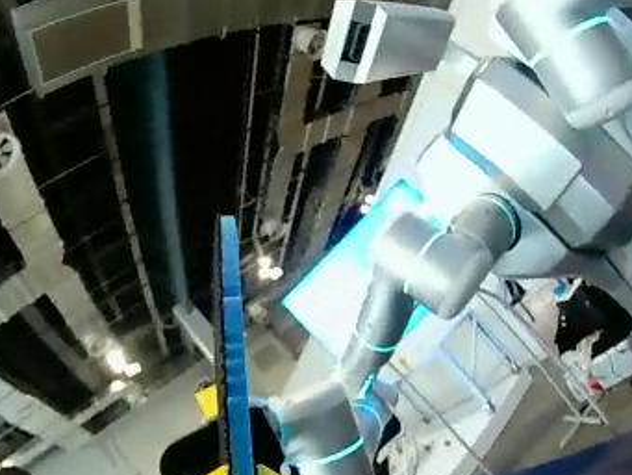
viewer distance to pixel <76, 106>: 4.59 meters
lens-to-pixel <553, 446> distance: 1.83 meters
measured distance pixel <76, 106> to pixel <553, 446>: 6.32 meters
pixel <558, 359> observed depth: 2.33 meters
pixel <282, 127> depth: 7.32 meters
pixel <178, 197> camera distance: 6.57 meters
